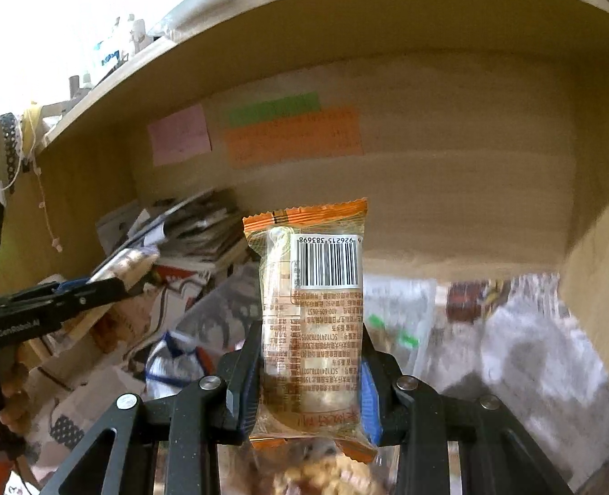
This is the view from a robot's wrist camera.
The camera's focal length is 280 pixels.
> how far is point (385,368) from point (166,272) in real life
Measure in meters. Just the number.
0.432
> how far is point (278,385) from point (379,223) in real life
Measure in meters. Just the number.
0.327
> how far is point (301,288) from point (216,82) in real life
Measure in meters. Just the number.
0.325
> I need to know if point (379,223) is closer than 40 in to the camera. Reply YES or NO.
YES.
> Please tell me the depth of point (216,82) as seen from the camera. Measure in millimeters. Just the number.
303
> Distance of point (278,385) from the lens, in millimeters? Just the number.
91
